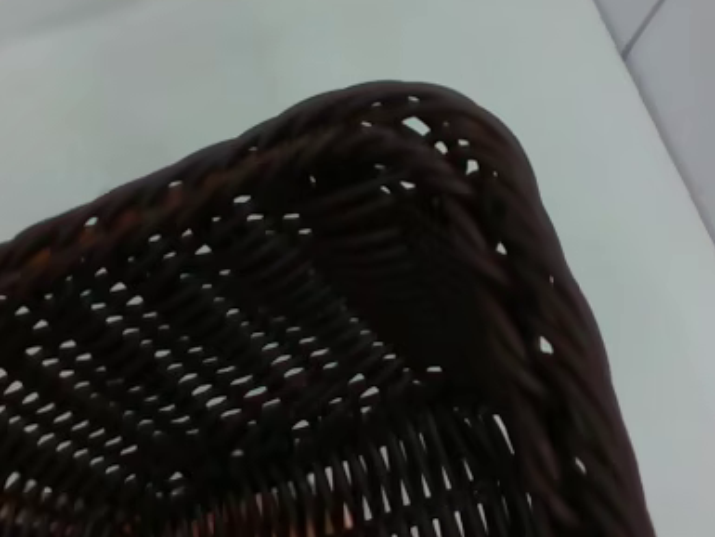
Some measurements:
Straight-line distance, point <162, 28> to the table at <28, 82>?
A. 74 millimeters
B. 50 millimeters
A. 74 millimeters

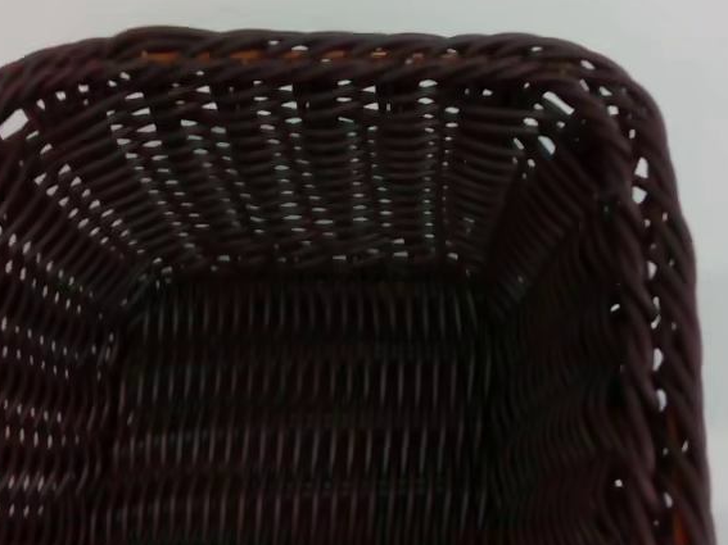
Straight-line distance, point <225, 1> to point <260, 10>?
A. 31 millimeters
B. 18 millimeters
B. 18 millimeters

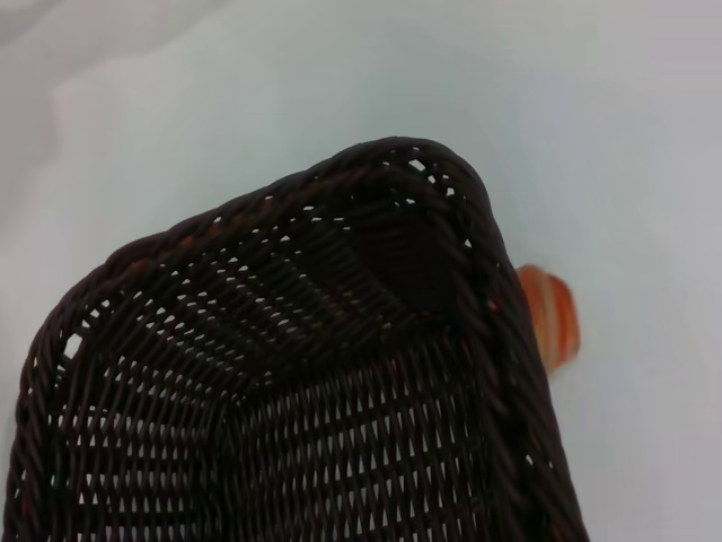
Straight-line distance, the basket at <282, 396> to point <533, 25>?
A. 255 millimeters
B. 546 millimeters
A. 255 millimeters

